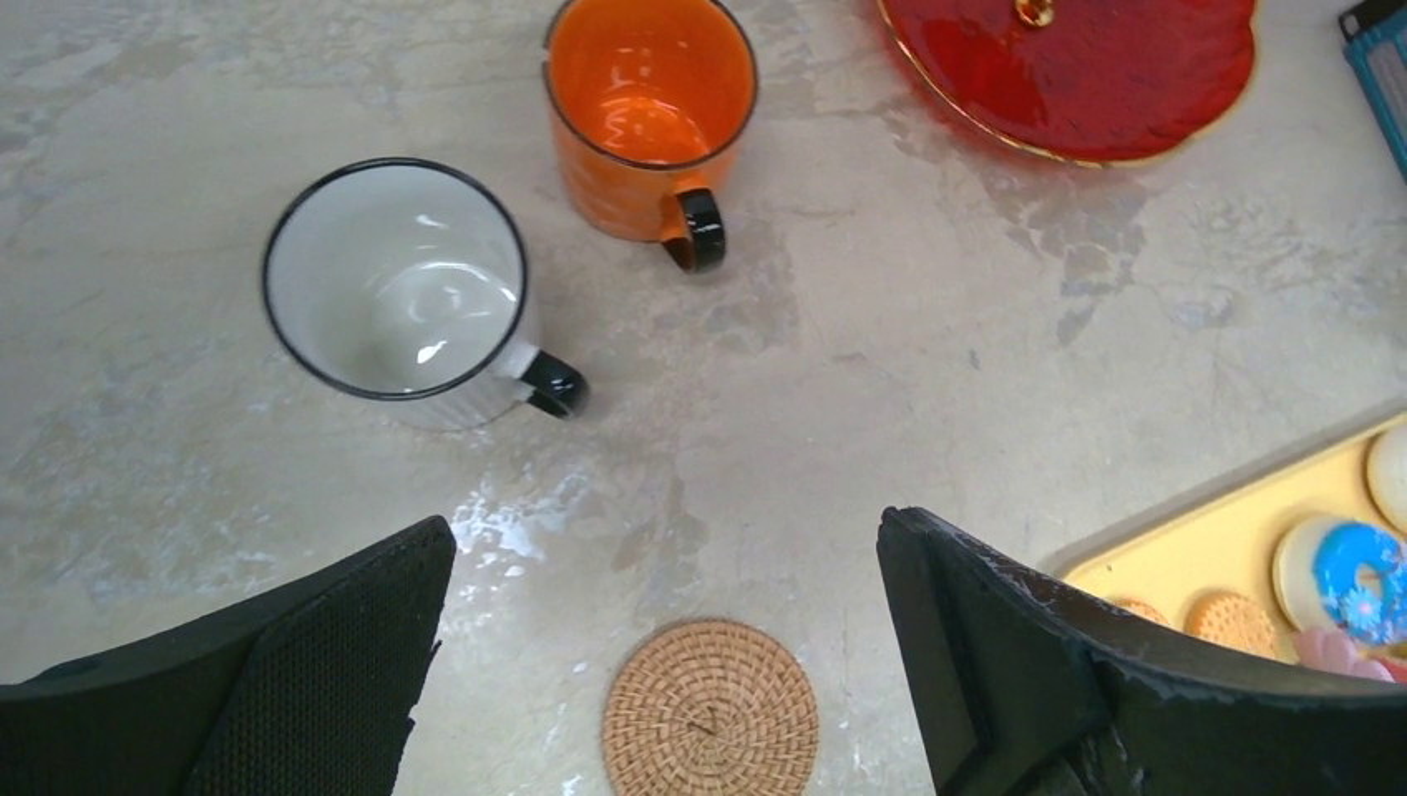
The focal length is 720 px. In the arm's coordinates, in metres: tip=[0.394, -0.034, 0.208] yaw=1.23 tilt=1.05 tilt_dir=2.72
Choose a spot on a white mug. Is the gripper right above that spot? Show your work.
White mug: pixel (399, 282)
Spot straight below the gripper: (638, 543)
Offset right in the image ≈ -0.116 m
Offset up in the image ≈ 0.119 m
Image right, in the arm's axes = (cos(yaw), sin(yaw)) = (cos(1.23), sin(1.23)) = (0.334, 0.942)
Image up, in the arm's axes = (-sin(yaw), cos(yaw)) = (-0.942, 0.334)
Move = offset right · image right + offset up · image up = -0.116 · (0.334, 0.942) + 0.119 · (-0.942, 0.334) = (-0.151, -0.070) m
Goal = tip + move = (0.394, -0.034) + (-0.151, -0.070) = (0.243, -0.104) m
Length of the move = √((-0.151)² + (-0.070)²) = 0.166 m
Lined up (within 0.02 m)? 0.166 ≥ 0.02, so no
